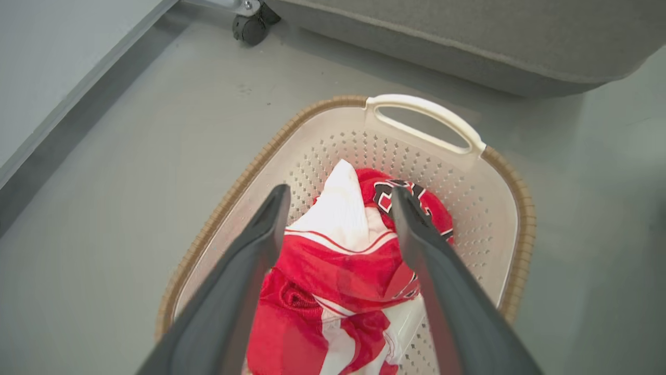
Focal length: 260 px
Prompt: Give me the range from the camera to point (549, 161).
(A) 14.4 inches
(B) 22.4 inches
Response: (A) 14.4 inches

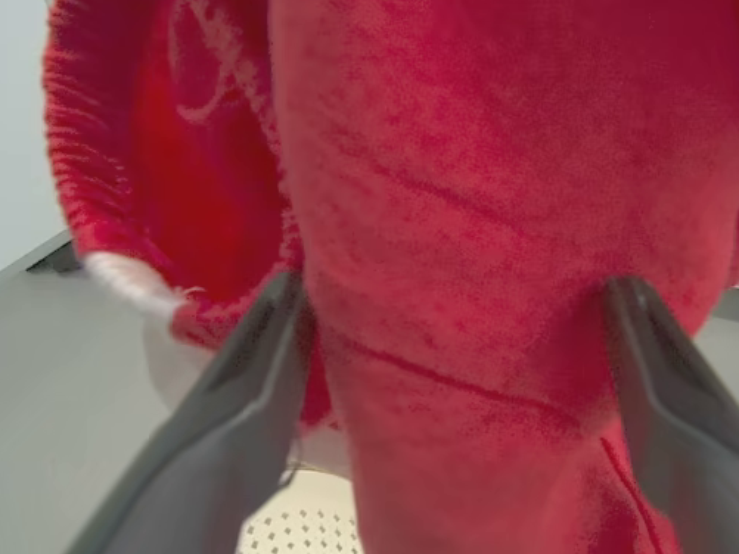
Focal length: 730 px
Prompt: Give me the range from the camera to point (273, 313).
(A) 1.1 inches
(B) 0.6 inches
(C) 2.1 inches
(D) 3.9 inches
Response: (D) 3.9 inches

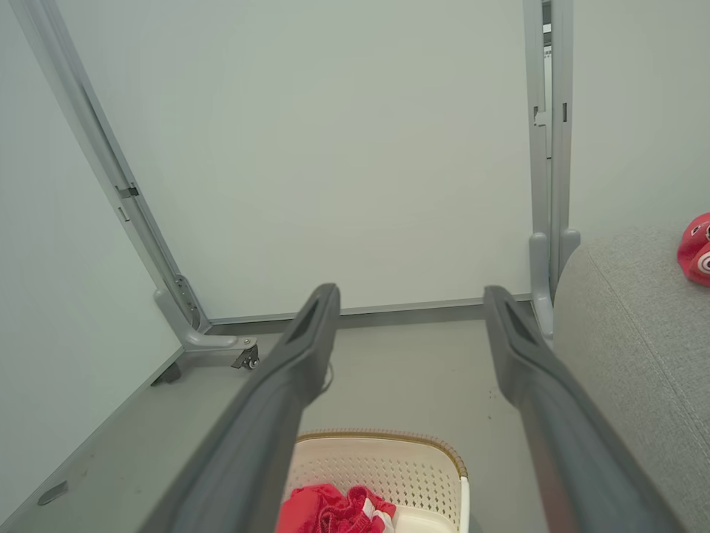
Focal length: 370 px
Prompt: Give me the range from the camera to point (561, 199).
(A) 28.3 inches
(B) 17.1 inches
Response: (A) 28.3 inches

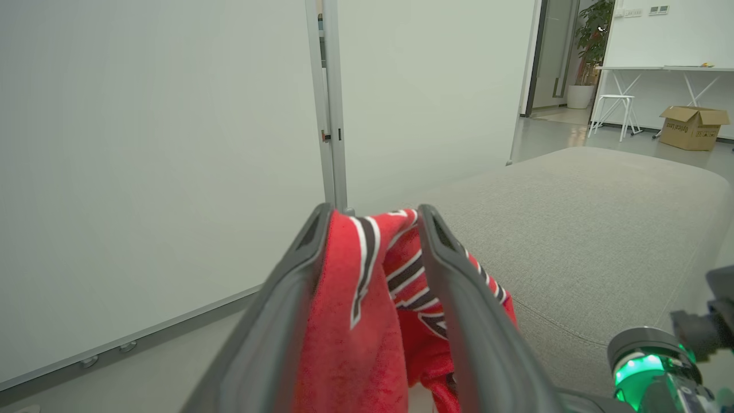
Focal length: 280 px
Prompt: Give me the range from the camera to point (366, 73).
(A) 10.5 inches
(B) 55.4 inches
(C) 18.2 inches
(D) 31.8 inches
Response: (D) 31.8 inches

